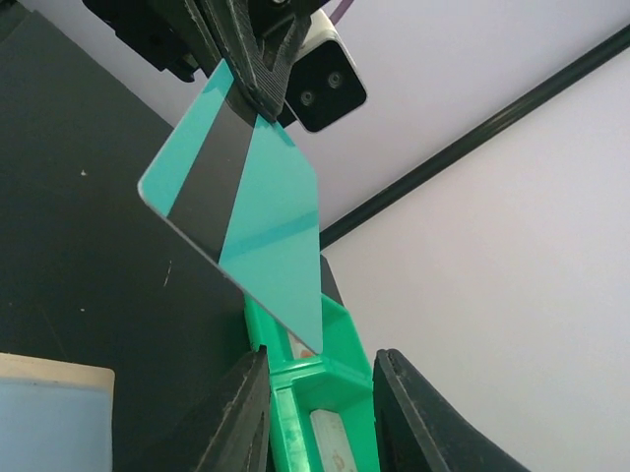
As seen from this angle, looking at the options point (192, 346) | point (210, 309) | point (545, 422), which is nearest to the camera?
point (192, 346)

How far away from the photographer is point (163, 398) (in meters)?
0.309

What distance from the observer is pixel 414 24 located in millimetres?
670

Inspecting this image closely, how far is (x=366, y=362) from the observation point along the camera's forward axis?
1.720 feet

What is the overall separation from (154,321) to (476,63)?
0.747 m

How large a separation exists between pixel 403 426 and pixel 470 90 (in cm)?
85.6

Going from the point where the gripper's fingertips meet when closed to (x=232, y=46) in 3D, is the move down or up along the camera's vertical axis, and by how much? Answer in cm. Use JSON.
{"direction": "up", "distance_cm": 9.5}

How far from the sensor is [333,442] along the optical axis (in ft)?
1.492

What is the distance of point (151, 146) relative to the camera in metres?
0.531

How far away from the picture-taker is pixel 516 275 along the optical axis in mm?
687

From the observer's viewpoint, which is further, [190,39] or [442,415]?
[190,39]

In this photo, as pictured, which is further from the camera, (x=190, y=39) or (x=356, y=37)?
(x=356, y=37)

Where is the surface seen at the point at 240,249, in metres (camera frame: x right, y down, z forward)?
(-0.015, 0.002, 0.080)

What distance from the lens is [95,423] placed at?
0.800ft

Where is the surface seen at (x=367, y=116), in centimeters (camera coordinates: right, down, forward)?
(11.4, -24.4, 77.6)

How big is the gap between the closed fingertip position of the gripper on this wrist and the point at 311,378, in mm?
325

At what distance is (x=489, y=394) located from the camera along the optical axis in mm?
618

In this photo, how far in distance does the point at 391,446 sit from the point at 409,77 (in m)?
0.768

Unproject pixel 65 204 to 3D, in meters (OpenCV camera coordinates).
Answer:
(-0.218, -0.029, 0.338)

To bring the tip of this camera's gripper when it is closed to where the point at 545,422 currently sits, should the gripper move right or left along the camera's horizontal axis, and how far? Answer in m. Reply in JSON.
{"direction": "right", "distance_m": 0.342}

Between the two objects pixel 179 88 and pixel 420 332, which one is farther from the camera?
pixel 420 332

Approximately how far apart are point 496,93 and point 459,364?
562 millimetres

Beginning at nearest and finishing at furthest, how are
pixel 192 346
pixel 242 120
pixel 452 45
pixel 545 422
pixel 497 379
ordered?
pixel 242 120 → pixel 192 346 → pixel 545 422 → pixel 497 379 → pixel 452 45

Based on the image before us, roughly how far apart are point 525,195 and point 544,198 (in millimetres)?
35

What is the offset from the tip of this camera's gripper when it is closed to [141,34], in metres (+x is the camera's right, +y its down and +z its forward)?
(-0.078, -0.123, 0.074)

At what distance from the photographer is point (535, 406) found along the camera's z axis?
0.576 meters

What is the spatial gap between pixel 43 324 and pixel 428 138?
2.584 feet
